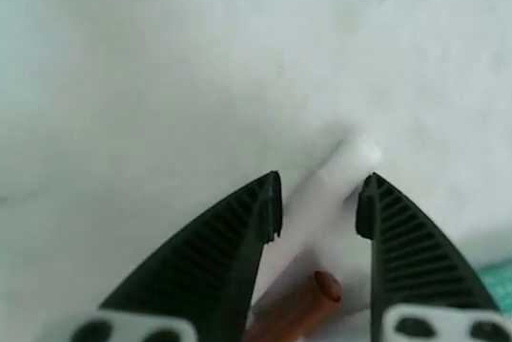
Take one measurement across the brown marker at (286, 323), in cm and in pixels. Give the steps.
True size ≈ 1.6 cm
Endpoints: (270, 303), (298, 338)
Size in pixels = √((298 − 270)² + (338 − 303)²) = 45 px
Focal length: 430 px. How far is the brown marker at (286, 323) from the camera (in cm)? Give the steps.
Depth = focal length × true size / size in pixels = 430 × 1.6 / 45 = 15.3 cm
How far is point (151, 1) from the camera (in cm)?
15.2
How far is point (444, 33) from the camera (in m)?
0.146
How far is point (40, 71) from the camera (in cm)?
15.9
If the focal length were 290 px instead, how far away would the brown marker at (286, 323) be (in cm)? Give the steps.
Depth = focal length × true size / size in pixels = 290 × 1.6 / 45 = 10.3 cm
